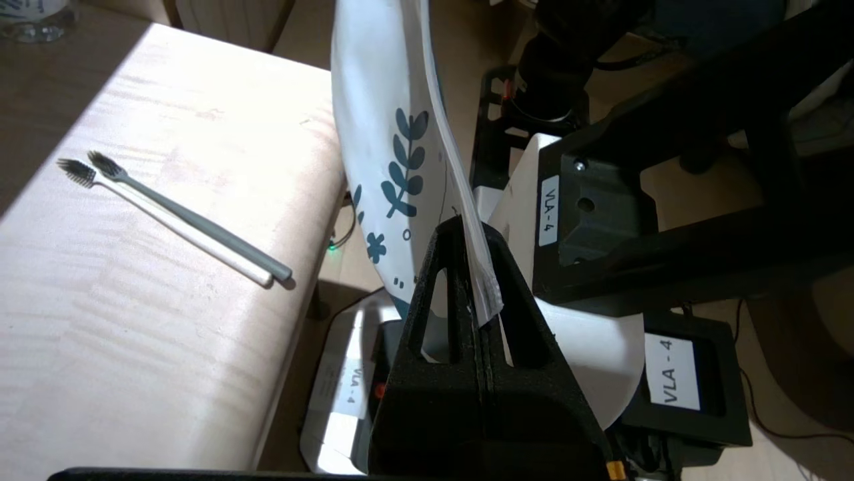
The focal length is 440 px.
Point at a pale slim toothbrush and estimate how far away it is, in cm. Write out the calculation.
Position in the image: (81, 172)
Opposite edges: (59, 160), (272, 280)
Span in pixels = sqrt((272 - 59)^2 + (280 - 160)^2) = 244 px
Actual span: about 17.8 cm
Distance from the camera = focal length * actual span / span in pixels = 440 * 17.8 / 244 = 32.1 cm
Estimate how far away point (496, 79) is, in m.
0.60
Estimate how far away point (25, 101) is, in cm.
34.2
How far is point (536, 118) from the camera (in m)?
0.55
